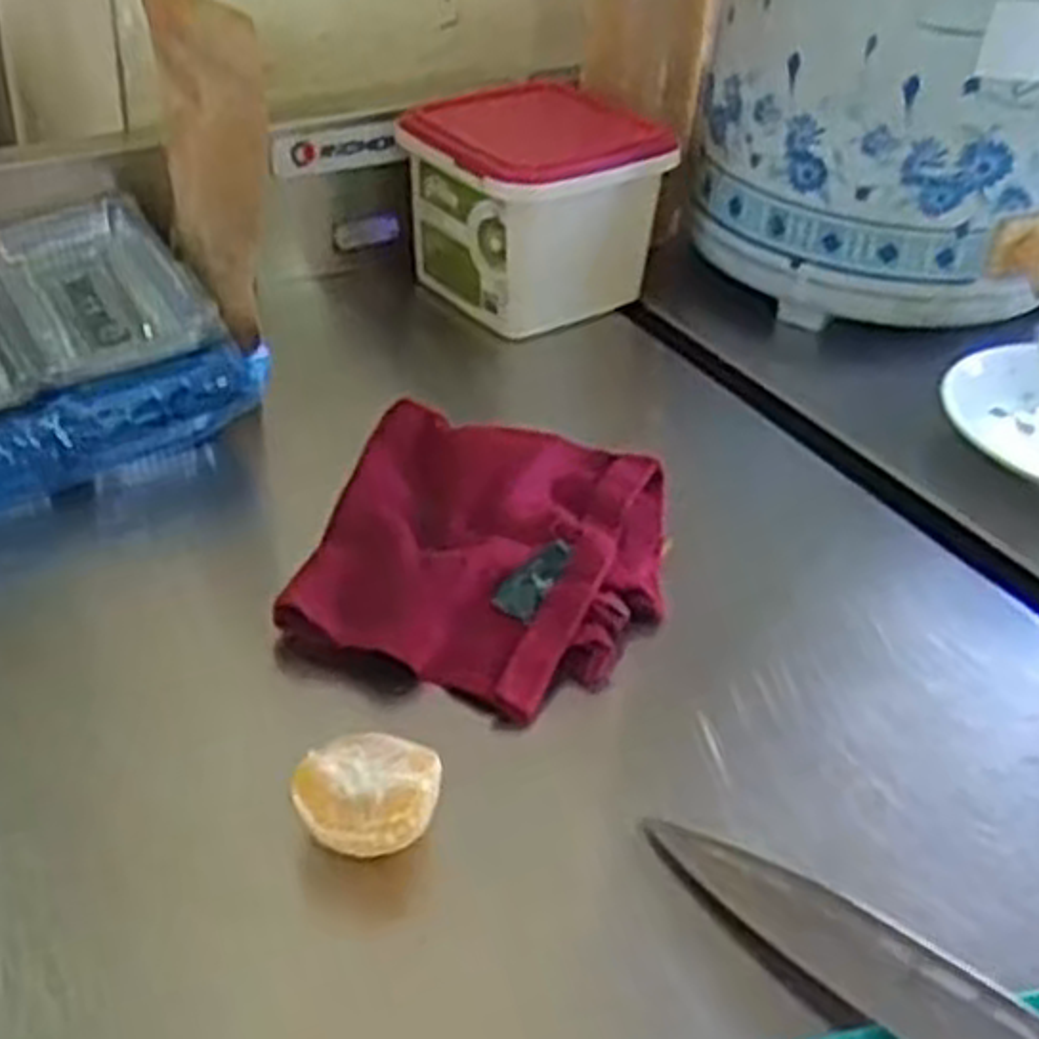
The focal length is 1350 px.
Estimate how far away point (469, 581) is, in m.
0.577
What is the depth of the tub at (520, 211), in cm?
79.0
